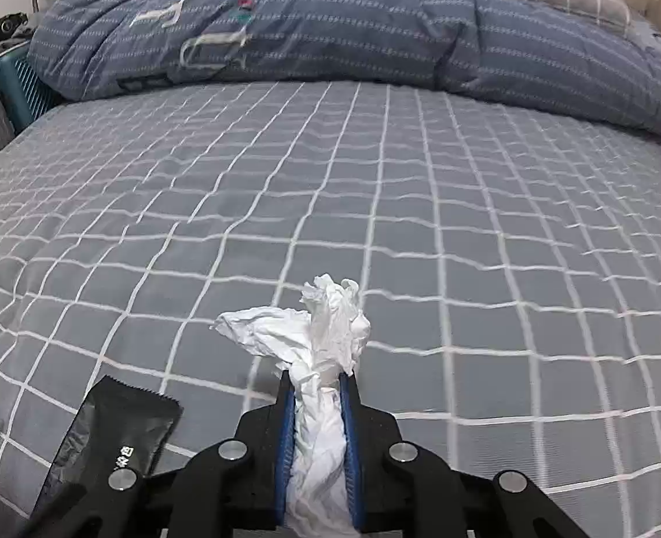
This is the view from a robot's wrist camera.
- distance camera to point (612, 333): 17.9 cm
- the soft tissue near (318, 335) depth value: 11.6 cm
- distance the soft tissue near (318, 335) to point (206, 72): 67.3 cm
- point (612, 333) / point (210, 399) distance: 24.9 cm
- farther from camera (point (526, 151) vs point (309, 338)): point (526, 151)
